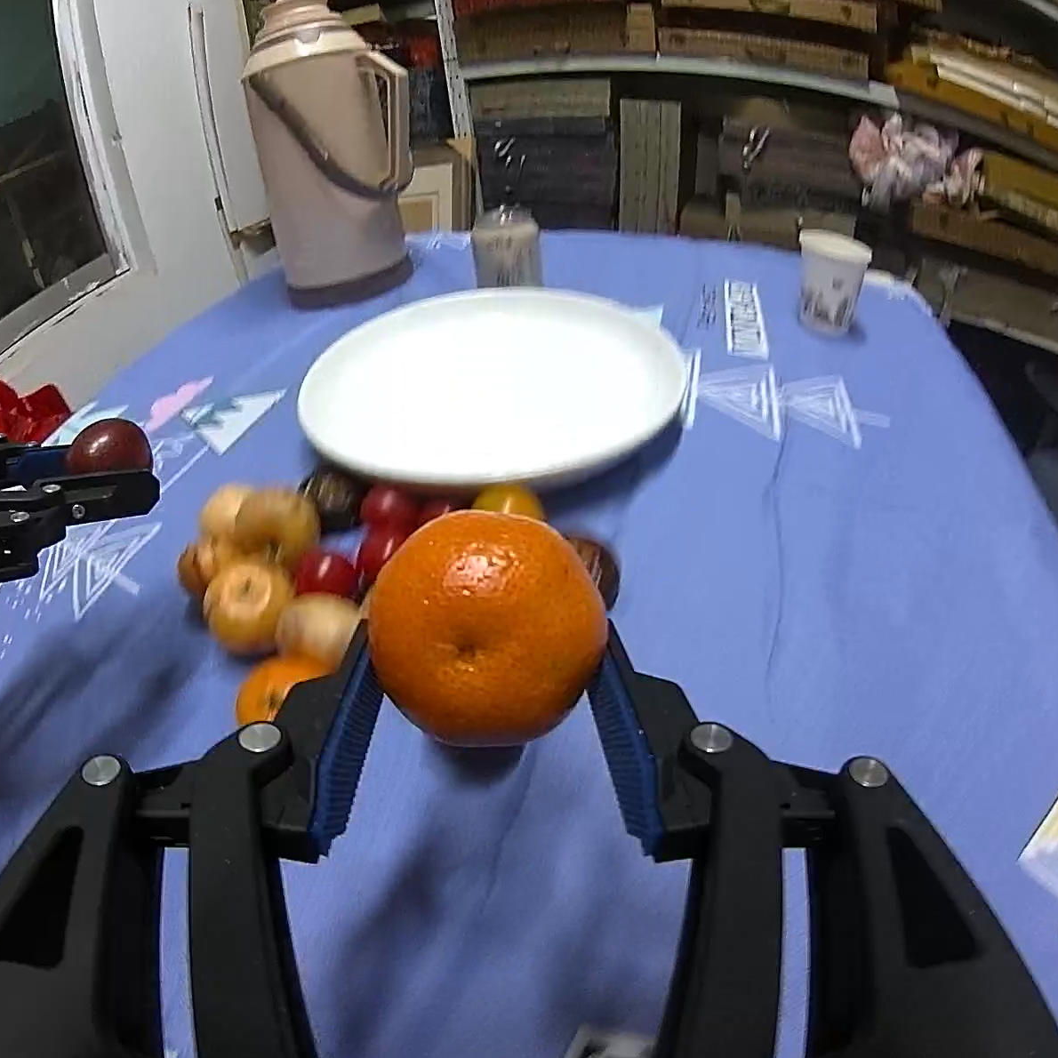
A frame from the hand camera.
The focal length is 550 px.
Find the depth of the plate. Use centimeters. Tell me briefly. Estimated at 38.4 centimeters.
Not the length, the width: how wide is the mandarin located at 489,629 in centimeters? Tell me briefly. roughly 4.6 centimeters
Please give distance of the blue cloth located at 845,561 from the mandarin located at 489,629. Use centimeters. Tell me briefly. Roughly 23.2 centimeters.
Which one's nearer, the mandarin located at 489,629 or the blue cloth? Tell me briefly. The mandarin is nearer.
